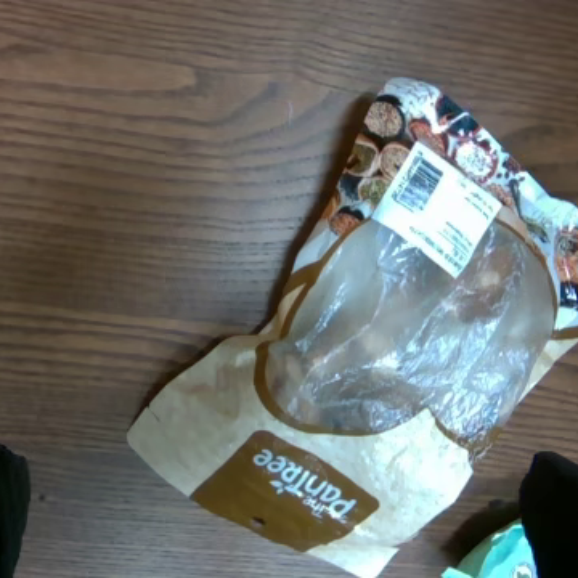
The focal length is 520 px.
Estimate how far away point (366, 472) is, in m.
0.226
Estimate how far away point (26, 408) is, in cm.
25.7
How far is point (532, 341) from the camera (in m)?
0.231
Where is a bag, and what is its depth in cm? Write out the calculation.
Pixel: (320, 431)
Edge pixels: (231, 519), (526, 173)
Size in pixels = sqrt((526 - 231)**2 + (519 - 173)**2) = 455 px
Real size ~ 21.1 cm
Depth = focal length * real size / size in pixels = 520 * 21.1 / 455 = 24.1 cm
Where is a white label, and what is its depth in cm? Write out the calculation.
Pixel: (437, 209)
Edge pixels: (395, 179), (479, 240)
Size in pixels = sqrt((479 - 395)**2 + (240 - 179)**2) = 104 px
Real size ~ 4.4 cm
Depth = focal length * real size / size in pixels = 520 * 4.4 / 104 = 22.0 cm
